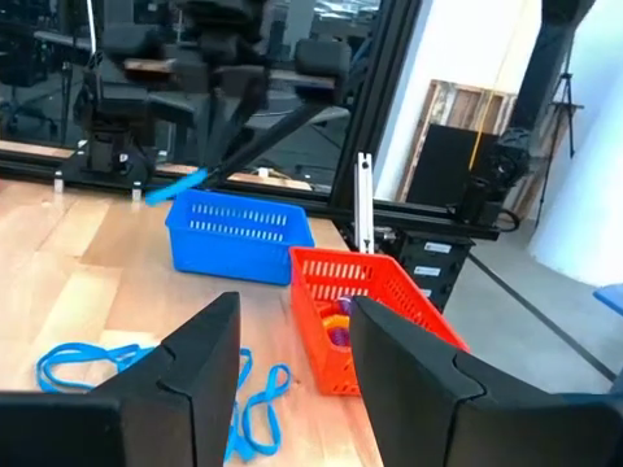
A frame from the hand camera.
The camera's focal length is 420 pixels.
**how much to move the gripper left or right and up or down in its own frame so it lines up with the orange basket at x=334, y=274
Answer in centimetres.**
7.2 right, 12.7 down

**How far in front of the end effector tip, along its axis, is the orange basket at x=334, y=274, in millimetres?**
296

